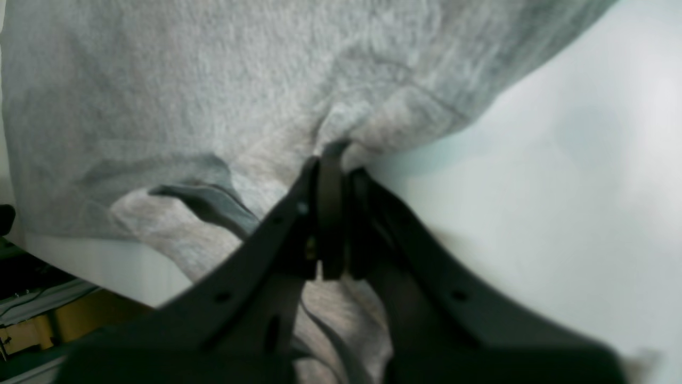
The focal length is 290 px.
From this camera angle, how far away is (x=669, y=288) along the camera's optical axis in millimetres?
78

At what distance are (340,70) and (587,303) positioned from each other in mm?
110

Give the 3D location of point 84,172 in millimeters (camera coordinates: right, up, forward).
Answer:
(-217, 17, 244)

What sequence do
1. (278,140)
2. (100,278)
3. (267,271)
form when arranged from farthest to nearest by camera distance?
(100,278) → (278,140) → (267,271)

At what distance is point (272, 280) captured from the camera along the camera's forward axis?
0.222 feet

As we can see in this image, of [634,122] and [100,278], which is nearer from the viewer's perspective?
[634,122]

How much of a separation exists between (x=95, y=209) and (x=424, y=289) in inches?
11.49

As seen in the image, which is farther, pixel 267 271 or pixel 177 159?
pixel 177 159

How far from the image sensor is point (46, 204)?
32.3 centimetres

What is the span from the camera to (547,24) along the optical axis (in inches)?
2.94

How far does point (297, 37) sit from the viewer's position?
12.0 centimetres

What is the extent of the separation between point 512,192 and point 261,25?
0.399 feet

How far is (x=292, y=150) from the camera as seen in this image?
123 millimetres

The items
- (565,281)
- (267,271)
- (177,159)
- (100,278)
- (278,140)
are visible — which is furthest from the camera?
(100,278)

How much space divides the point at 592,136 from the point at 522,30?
35mm

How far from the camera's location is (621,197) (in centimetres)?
7.9

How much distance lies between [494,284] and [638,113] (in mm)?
63

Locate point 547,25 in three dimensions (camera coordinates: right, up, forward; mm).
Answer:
(53, 43, 75)

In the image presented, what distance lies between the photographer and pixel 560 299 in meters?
0.091

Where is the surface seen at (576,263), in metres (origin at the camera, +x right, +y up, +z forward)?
(0.071, -0.022, 0.088)

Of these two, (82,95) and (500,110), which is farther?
(82,95)

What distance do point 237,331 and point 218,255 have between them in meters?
0.092

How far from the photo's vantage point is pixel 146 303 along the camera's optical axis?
24.1cm
